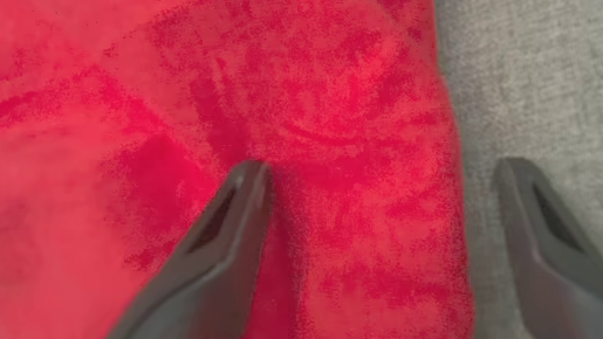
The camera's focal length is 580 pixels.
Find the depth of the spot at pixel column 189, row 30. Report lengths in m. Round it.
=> 0.11 metres
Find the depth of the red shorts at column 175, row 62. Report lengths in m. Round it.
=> 0.11 metres
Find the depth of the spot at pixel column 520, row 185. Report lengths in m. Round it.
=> 0.09 metres
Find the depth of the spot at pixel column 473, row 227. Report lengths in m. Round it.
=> 0.10 metres
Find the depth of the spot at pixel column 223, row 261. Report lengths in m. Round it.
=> 0.09 metres
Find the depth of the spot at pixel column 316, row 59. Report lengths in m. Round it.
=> 0.10 metres
